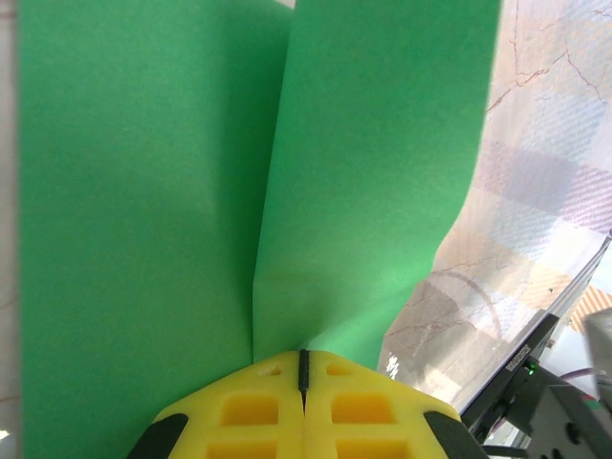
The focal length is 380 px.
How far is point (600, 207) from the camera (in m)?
0.332
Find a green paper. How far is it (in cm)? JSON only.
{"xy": [149, 98], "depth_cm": 4.6}
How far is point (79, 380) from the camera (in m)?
0.055
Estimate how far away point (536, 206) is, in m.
0.186
